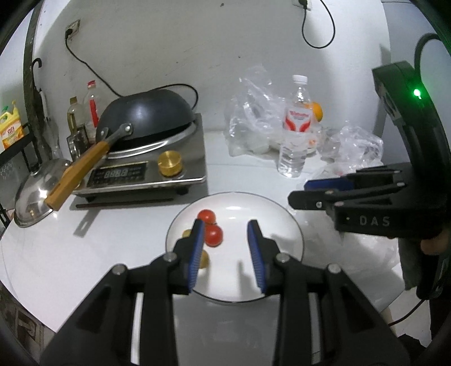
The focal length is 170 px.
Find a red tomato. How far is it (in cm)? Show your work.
Location: (213, 233)
Endpoints: (213, 224), (213, 247)
Size in the image = 247 - 224 = 23 px
Actual size ≈ 3.0 cm
Distance from the camera = focal length * actual size / size in the image = 170 * 3.0 / 23 = 22.2 cm
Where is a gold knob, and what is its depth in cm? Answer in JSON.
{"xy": [169, 160], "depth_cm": 25.3}
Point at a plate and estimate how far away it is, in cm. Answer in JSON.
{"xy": [227, 280], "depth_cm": 18.0}
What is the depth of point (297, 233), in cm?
21.0
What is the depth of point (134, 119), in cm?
33.2
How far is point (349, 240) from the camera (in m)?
0.217
